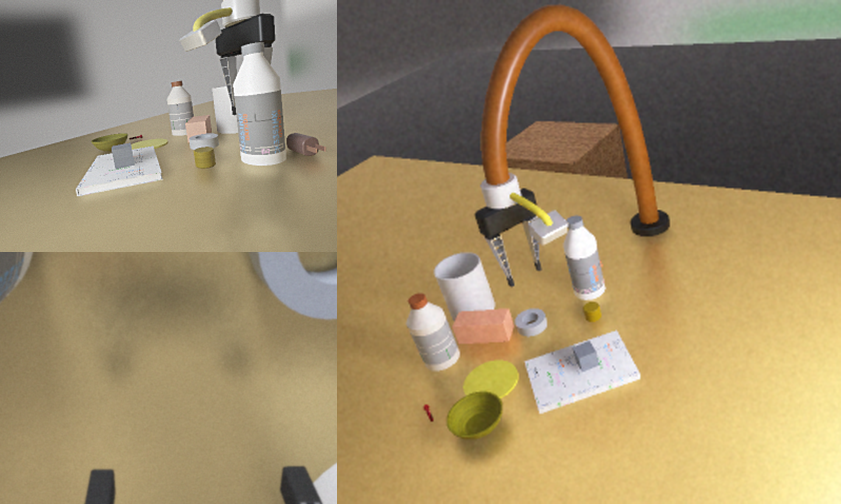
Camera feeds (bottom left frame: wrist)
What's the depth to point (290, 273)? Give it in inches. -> About 6.6 in.
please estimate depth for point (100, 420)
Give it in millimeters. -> About 213 mm.
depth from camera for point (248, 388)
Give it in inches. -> About 8.2 in.
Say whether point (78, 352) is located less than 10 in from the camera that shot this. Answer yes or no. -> Yes.
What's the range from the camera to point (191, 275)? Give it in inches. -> About 7.3 in.
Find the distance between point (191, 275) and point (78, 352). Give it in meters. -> About 0.058 m.
